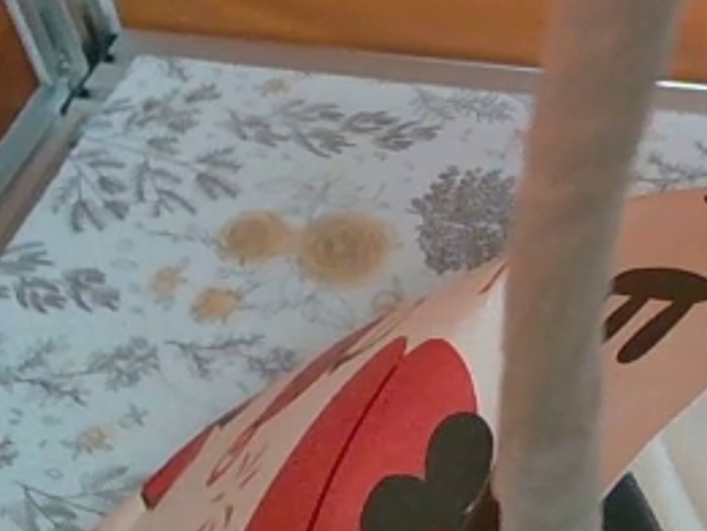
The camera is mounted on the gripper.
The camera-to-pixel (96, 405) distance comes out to 44 centimetres.
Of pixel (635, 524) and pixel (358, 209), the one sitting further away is pixel (358, 209).
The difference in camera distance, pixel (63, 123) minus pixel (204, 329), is 12 centimetres.
